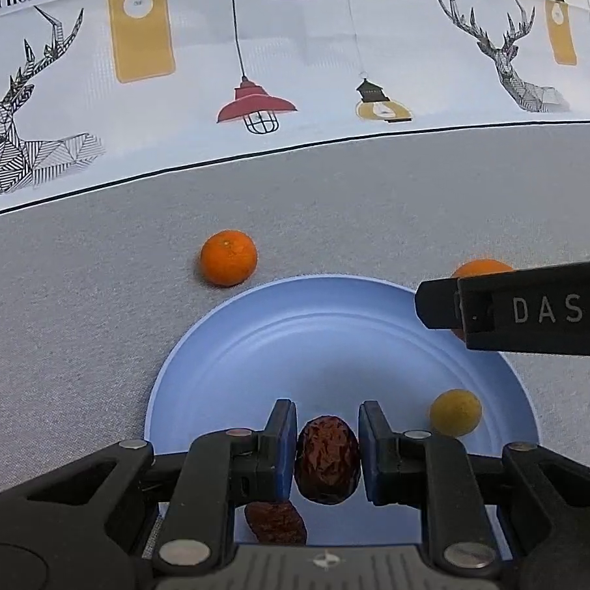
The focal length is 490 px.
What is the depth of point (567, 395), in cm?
28.1
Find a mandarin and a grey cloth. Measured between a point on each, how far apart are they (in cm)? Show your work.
Mandarin: at (228, 257), depth ≈ 30.3 cm
Grey cloth: at (39, 283), depth ≈ 29.0 cm
Offset across the image ≈ 13.5 cm
Depth offset = 30.3 - 29.0 = 1.3 cm
Straight-line distance = √(offset across the image² + depth offset²) = √(13.5² + 1.3²) = 13.6 cm
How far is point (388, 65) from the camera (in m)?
0.52
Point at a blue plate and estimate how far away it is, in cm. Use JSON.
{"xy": [280, 342], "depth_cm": 27.7}
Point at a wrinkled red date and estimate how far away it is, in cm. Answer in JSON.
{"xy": [327, 457], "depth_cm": 13.0}
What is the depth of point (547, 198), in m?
0.43
